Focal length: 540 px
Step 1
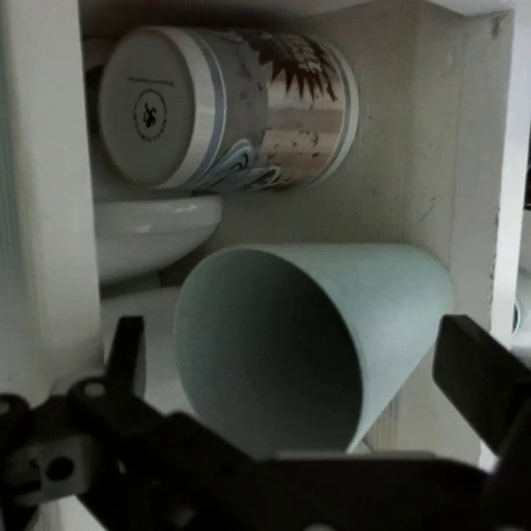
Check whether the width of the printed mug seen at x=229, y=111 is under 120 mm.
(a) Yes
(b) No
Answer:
a
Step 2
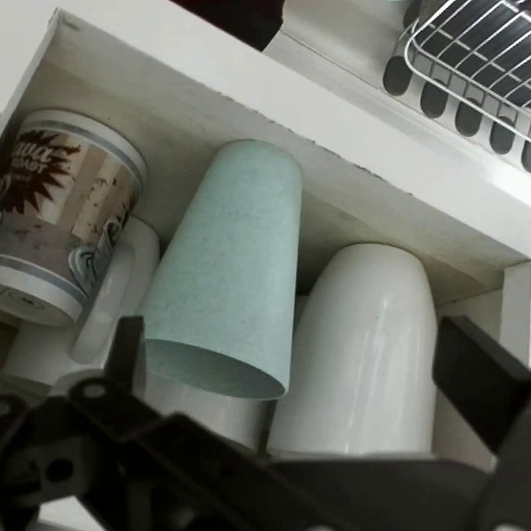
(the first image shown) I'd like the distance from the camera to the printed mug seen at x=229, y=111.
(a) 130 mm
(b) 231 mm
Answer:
b
